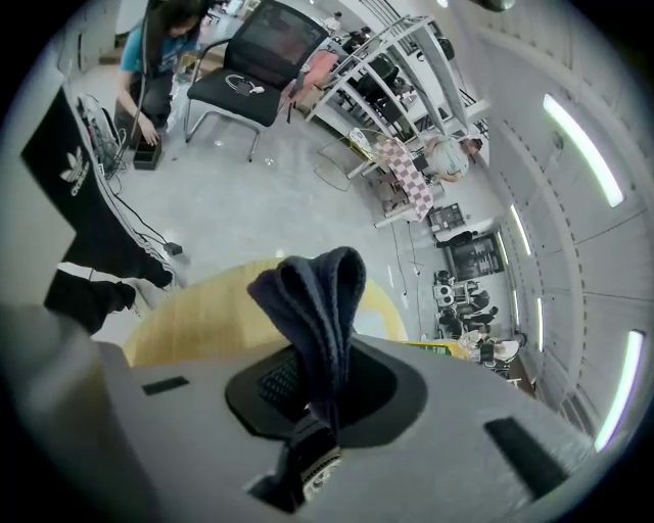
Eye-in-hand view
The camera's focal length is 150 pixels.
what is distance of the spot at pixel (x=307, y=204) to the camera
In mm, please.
About 1259 millimetres

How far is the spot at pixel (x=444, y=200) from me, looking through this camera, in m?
About 4.769 metres

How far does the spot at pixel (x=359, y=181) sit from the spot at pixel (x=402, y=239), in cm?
About 126.2 centimetres

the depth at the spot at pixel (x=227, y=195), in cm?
About 82.6 centimetres

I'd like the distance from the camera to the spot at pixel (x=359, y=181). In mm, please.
About 2012 millimetres

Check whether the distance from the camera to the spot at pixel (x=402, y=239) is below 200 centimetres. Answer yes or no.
No

